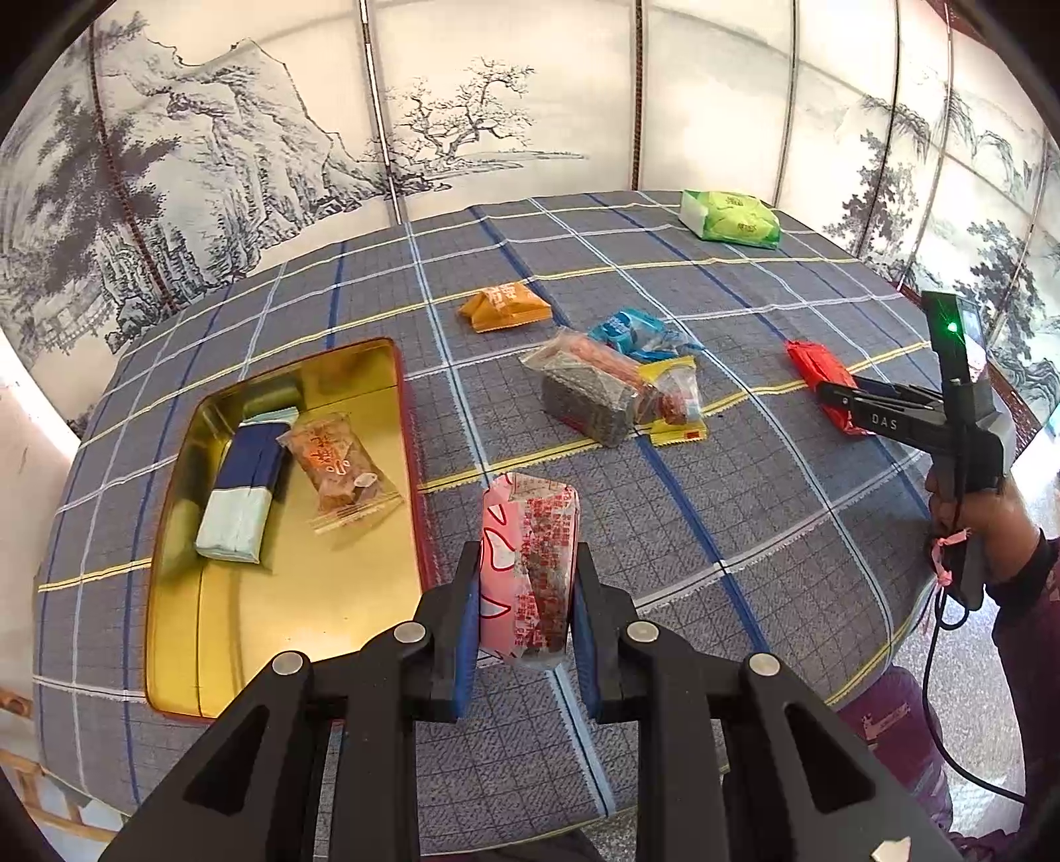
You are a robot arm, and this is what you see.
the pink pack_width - 0.9 in
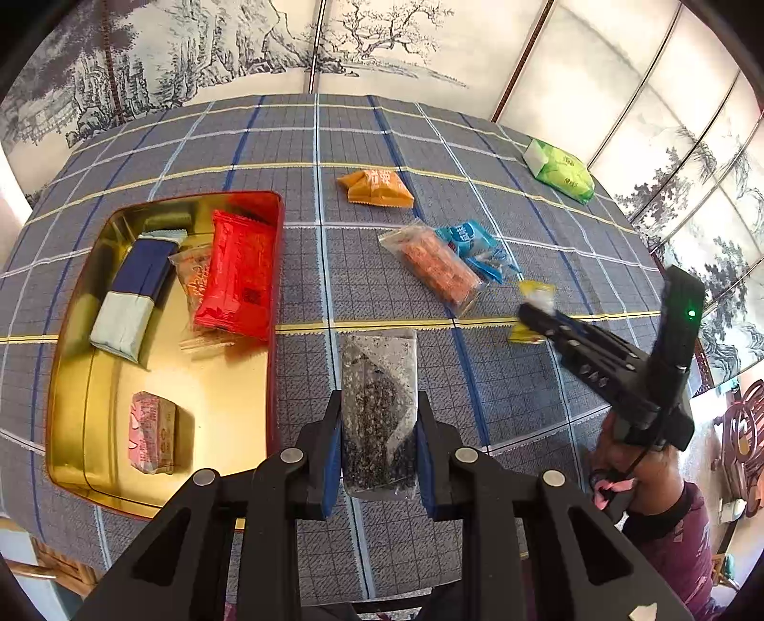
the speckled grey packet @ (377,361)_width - 1.0 in
